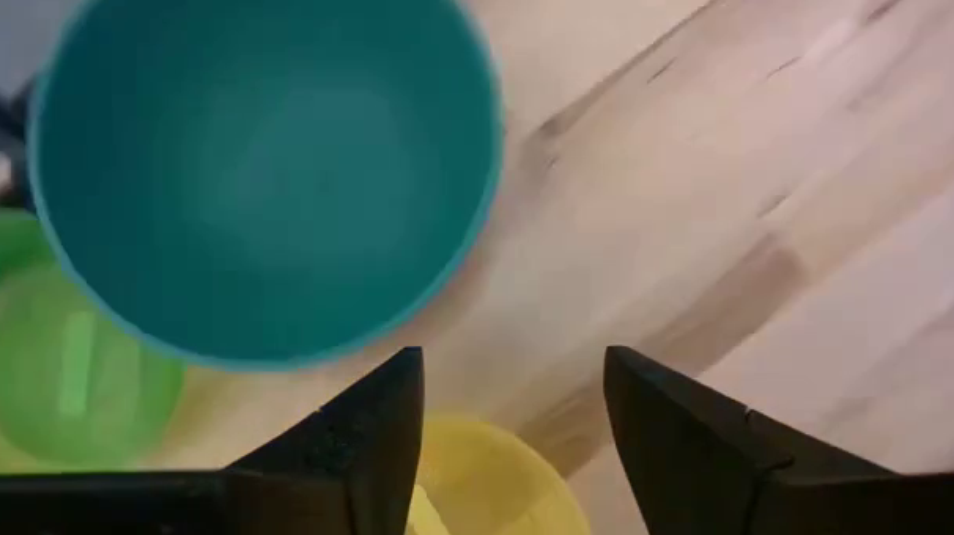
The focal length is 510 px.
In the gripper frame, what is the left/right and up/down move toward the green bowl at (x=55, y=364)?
Left 205 millimeters / down 62 millimeters.
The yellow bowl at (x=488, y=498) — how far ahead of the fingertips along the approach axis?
86 millimeters.
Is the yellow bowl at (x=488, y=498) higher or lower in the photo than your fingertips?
Lower.
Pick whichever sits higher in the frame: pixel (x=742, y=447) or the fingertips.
The fingertips.
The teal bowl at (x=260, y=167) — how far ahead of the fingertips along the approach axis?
130 millimeters.
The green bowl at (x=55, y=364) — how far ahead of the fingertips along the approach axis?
113 millimeters.
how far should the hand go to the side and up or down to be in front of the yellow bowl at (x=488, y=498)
Left 2 millimeters / down 115 millimeters.
